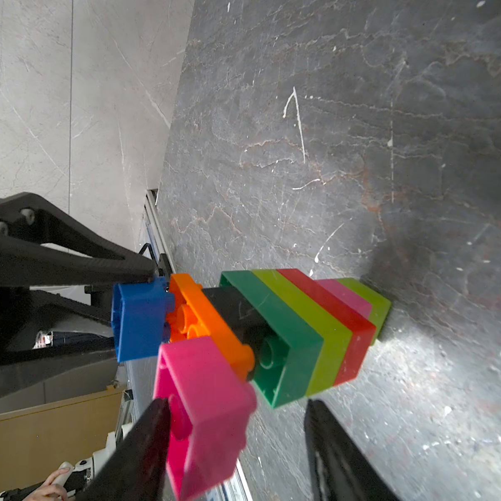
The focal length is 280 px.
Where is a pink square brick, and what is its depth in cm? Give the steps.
Location: (213, 402)
Edges: (171, 422), (255, 408)
Size in pixels = sqrt((255 - 171)**2 + (422 - 408)**2) = 85 px
True size ~ 2.6 cm
Depth = focal length * true size / size in pixels = 280 * 2.6 / 85 = 8.6 cm
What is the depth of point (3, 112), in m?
0.508
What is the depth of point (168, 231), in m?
0.574
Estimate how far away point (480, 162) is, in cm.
14.0
